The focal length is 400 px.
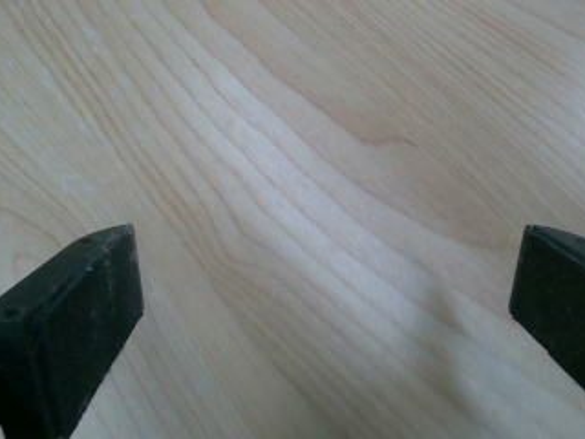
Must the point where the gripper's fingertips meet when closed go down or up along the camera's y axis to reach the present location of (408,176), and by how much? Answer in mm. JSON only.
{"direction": "up", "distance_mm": 21}

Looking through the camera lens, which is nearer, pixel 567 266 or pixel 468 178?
pixel 567 266

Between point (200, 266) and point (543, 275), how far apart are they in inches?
3.75

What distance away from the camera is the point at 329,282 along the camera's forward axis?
0.126 metres

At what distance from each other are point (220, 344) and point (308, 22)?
128mm

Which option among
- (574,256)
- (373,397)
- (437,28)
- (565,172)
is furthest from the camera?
(437,28)

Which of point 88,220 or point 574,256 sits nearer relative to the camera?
point 574,256

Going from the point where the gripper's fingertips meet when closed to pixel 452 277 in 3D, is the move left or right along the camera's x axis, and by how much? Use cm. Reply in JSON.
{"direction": "right", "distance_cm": 4.2}

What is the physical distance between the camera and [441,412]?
113mm

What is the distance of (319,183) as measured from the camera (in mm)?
138

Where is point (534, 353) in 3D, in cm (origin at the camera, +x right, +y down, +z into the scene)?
(7.2, 4.0, 11.7)

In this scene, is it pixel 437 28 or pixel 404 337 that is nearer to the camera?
pixel 404 337

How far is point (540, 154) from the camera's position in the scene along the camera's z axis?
138 millimetres

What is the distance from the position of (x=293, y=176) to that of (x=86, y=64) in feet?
0.319

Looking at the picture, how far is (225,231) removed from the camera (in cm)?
13.3

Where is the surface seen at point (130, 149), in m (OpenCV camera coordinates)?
(-0.059, -0.026, 0.145)

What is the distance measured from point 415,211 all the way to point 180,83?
0.101m

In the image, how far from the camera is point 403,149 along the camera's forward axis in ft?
0.463

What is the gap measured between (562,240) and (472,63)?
0.321 ft

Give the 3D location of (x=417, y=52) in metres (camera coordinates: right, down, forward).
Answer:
(0.049, -0.065, 0.155)

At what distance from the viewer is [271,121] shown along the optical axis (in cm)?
14.6

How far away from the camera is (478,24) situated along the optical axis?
0.158 meters

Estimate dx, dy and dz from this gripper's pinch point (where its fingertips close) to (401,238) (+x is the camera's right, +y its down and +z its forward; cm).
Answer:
(2.6, 0.0, 1.8)

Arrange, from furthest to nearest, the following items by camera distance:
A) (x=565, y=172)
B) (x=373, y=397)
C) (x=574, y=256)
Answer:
(x=565, y=172) → (x=373, y=397) → (x=574, y=256)

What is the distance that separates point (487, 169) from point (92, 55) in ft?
0.518

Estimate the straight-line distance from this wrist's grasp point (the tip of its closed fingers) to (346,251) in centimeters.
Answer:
2.0

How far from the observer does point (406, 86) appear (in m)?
0.149
